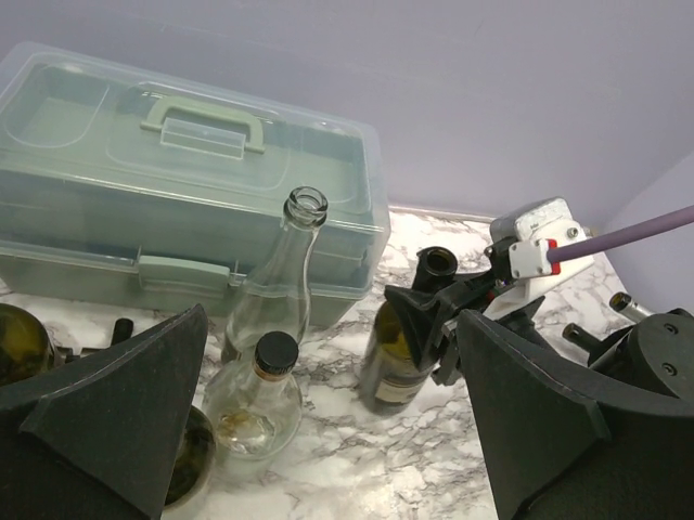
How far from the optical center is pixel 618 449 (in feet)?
0.20

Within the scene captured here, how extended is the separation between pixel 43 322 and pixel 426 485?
0.49 meters

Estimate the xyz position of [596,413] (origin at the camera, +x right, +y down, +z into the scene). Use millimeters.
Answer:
(39, 23, 67)

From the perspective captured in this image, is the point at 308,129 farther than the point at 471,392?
Yes

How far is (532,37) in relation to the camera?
22.22 inches

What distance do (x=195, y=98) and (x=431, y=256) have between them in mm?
317

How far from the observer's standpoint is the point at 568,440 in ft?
0.24

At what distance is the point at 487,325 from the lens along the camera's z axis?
12.5cm

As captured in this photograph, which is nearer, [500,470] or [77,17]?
[500,470]

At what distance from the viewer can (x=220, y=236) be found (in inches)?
16.87

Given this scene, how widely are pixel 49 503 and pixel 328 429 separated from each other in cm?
46.8

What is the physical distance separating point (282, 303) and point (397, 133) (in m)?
0.39

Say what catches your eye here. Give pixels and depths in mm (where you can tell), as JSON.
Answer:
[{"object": "tall clear bottle", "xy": [283, 276]}, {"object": "grey-green toolbox", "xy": [164, 183], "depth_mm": 391}, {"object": "small capped bottle", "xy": [260, 392], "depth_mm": 312}]

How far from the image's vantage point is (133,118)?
0.42 meters

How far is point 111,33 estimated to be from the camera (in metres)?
0.48

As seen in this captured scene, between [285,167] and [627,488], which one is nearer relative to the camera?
[627,488]

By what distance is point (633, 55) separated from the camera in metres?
0.61

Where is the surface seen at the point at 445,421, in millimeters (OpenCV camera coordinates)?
(126, 209, 566)
